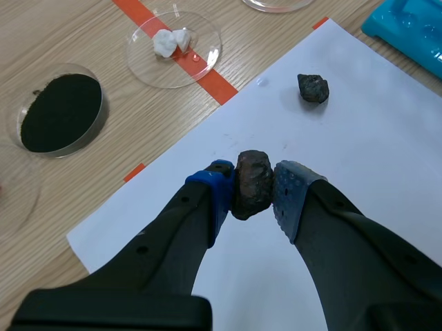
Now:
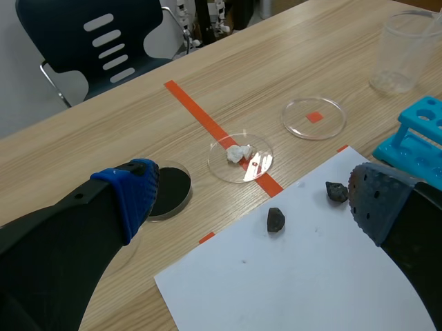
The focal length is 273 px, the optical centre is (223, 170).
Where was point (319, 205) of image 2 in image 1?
[288, 109]
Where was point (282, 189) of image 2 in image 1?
[236, 91]
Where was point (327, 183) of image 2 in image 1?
[300, 77]
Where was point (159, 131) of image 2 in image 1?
[50, 18]
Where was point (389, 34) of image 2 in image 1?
out of view
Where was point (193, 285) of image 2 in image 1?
[121, 240]
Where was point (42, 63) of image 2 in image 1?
out of view
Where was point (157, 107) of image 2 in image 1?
out of view
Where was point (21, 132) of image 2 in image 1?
out of view
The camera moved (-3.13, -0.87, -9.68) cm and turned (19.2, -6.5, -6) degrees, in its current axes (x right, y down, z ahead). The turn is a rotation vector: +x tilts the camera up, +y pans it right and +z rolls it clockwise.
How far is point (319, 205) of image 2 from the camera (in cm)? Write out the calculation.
Same point in image 1: (288, 109)
Lens distortion: small
Corrected for the turn = (288, 109) rotated by (-19.2, 6.5, 6) degrees = (322, 210)
Parallax in y = 210 - 205 = 5 px, too small to triangulate
Depth by eye ≈ 31.9 cm
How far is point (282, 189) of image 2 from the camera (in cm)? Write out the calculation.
Same point in image 1: (236, 91)
Lens distortion: small
Corrected for the turn = (236, 91) rotated by (-19.2, 6.5, 6) degrees = (270, 187)
Parallax in x = 270 - 282 = -12 px
Pixels from centre = 270 - 223 = 47 px
Depth = (focal length * move right - pixels from centre * move ahead) / parallax = (273 * (-3.13) - 47 * (-9.68)) / (-12) = (-854.49 - (-454.96)) / (-12) = -399.53 / (-12) = 33.3 cm
